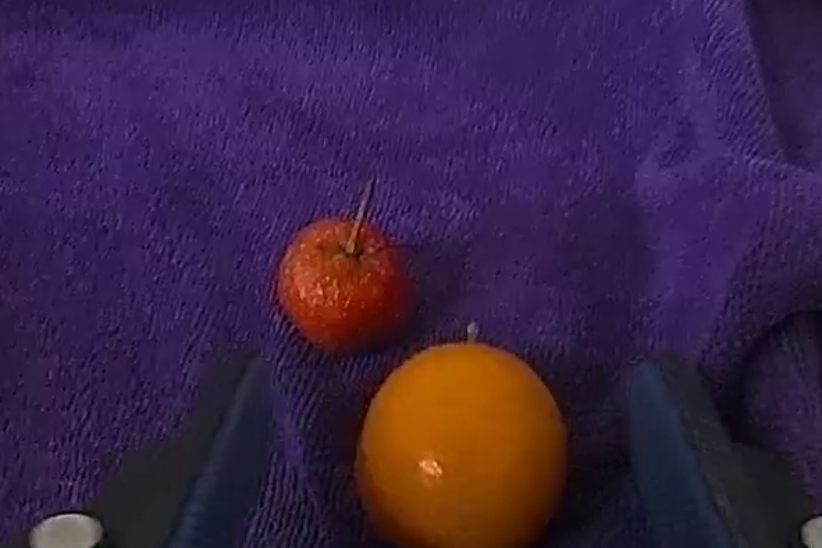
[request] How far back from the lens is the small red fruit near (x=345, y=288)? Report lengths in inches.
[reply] 5.5
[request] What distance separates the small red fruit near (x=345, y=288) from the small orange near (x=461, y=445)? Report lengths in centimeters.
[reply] 3.9
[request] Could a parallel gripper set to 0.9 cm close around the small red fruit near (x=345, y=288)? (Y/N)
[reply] N
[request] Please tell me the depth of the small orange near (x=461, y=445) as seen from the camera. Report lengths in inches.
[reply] 4.4
